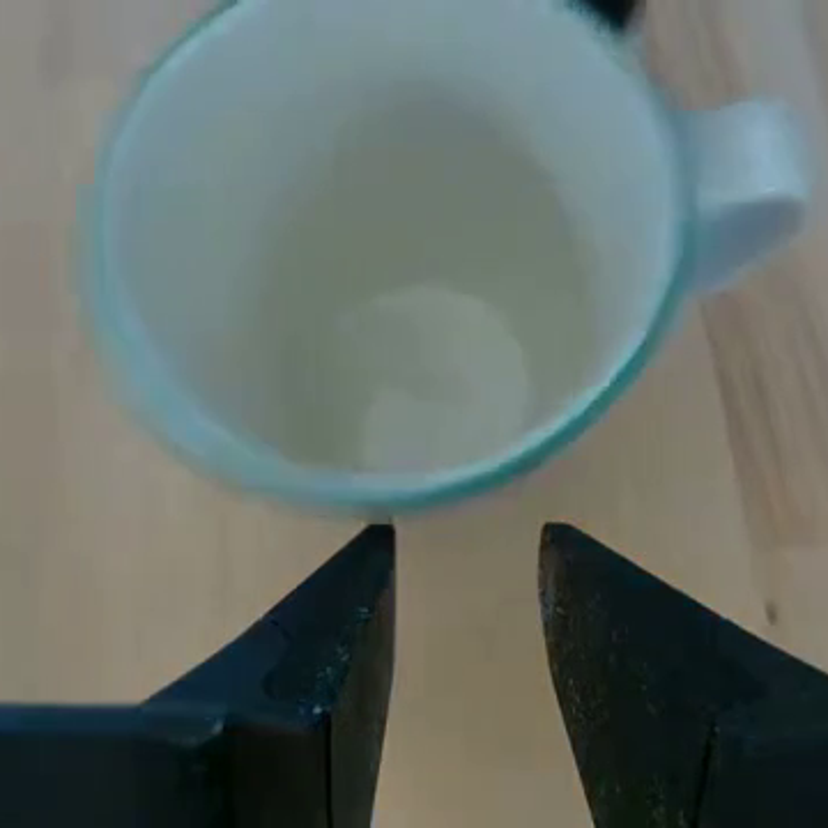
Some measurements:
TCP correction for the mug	Left 0.02 m and up 0.06 m.
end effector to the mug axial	0.04 m.
